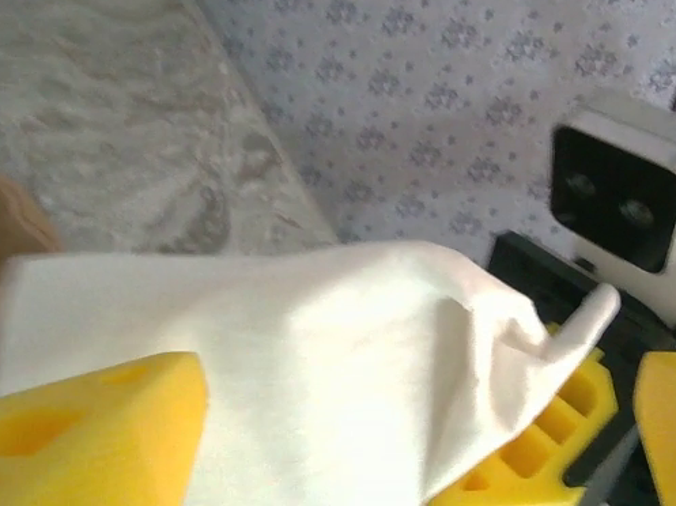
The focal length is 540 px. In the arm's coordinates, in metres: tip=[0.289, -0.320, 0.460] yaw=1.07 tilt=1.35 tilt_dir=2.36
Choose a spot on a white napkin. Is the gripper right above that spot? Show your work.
White napkin: at (372, 367)
Where the gripper would land: (287, 428)
Error right in the picture ≈ 0.011 m
Error up in the picture ≈ 0.014 m
Picture right, in the arm's axes = (cos(yaw), sin(yaw)) = (cos(1.07), sin(1.07)) = (0.480, 0.877)
Picture up, in the arm's axes = (-sin(yaw), cos(yaw)) = (-0.877, 0.480)
Move = error right × picture right + error up × picture up = 0.011 × (0.480, 0.877) + 0.014 × (-0.877, 0.480) = (-0.007, 0.016) m
Target = tip + move = (0.289, -0.320) + (-0.007, 0.016) = (0.282, -0.304) m
Length of the move = √((-0.007)² + 0.016²) = 0.017 m
Lined up (within 0.02 m)? 0.017 < 0.02, so yes
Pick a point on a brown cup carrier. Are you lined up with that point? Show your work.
Brown cup carrier: at (8, 225)
Where the gripper would land: (287, 428)
Error right in the picture ≈ -0.034 m
Error up in the picture ≈ 0.210 m
Picture right, in the arm's axes = (cos(yaw), sin(yaw)) = (cos(1.07), sin(1.07)) = (0.480, 0.877)
Picture up, in the arm's axes = (-sin(yaw), cos(yaw)) = (-0.877, 0.480)
Move = error right × picture right + error up × picture up = -0.034 × (0.480, 0.877) + 0.210 × (-0.877, 0.480) = (-0.200, 0.071) m
Target = tip + move = (0.289, -0.320) + (-0.200, 0.071) = (0.089, -0.249) m
Length of the move = √((-0.200)² + 0.071²) = 0.212 m
Lined up (within 0.02 m)? 0.212 ≥ 0.02, so no
